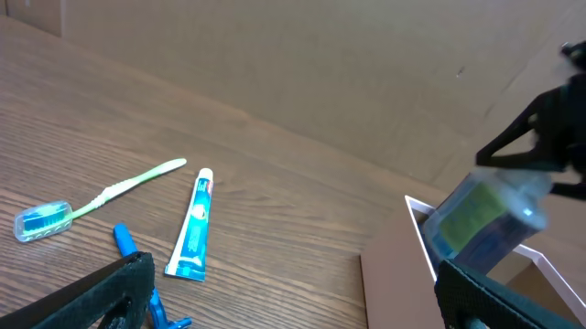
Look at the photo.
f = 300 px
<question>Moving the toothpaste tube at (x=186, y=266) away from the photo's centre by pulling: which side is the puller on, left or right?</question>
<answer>left</answer>
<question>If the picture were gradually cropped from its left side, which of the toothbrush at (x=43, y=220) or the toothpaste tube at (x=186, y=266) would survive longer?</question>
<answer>the toothpaste tube</answer>
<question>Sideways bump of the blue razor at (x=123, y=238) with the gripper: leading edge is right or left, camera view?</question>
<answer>left</answer>
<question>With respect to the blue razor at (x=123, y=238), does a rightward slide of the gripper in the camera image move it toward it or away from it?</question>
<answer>away from it</answer>
